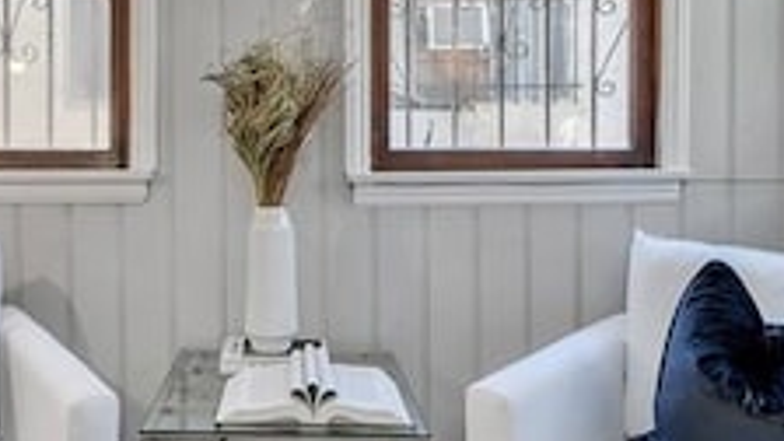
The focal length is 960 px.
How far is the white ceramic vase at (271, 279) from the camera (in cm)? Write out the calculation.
Opposite edges: (271, 206), (271, 354)
True span ≈ 35.0 cm
Span in the image = 354 − 206 = 148 px
Distance = focal length × true span ÷ span in the image = 960 × 35.0 ÷ 148 = 227.0 cm
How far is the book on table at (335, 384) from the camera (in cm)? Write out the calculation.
Opposite edges: (215, 411), (412, 414)
True span ≈ 39.1 cm
Span in the image = √((412 − 215)² + (414 − 411)²) = 197 px
Distance = focal length × true span ÷ span in the image = 960 × 39.1 ÷ 197 = 190.5 cm
